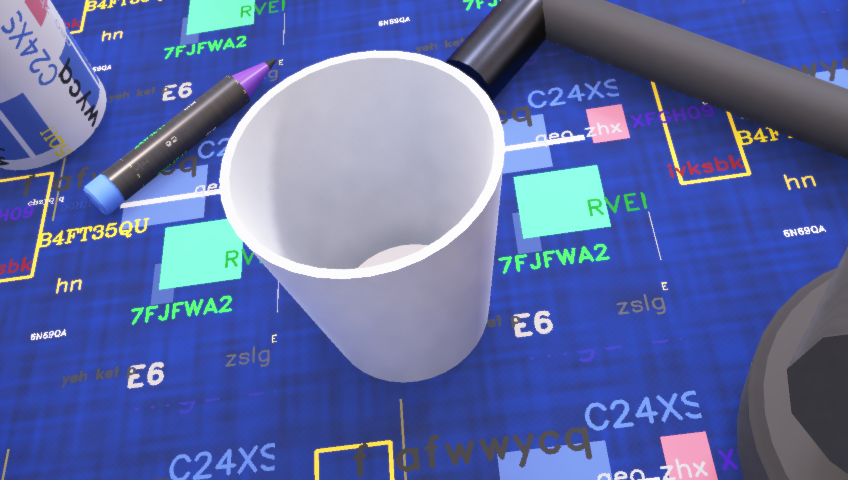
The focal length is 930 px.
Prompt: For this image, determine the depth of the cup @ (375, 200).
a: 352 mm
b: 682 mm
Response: a

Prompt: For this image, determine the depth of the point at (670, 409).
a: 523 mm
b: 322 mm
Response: b

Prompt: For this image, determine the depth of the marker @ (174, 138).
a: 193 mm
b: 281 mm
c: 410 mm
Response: c

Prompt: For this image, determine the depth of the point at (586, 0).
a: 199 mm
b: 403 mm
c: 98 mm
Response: b

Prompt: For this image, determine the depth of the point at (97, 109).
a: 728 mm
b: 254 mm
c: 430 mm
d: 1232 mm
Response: c

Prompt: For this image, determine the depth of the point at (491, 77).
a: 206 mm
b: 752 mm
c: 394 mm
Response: c

